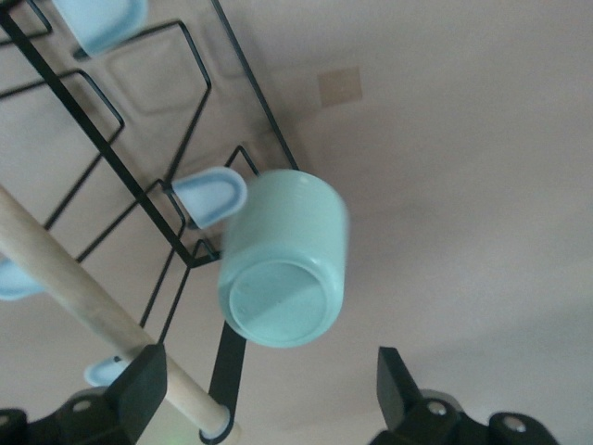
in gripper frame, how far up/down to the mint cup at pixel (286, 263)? Up by 3.9 cm.
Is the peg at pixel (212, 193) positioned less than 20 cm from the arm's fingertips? Yes.
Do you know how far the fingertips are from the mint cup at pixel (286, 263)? 4.2 cm.
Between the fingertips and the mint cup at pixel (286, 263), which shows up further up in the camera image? The mint cup at pixel (286, 263).
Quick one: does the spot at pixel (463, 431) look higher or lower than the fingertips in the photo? Lower.
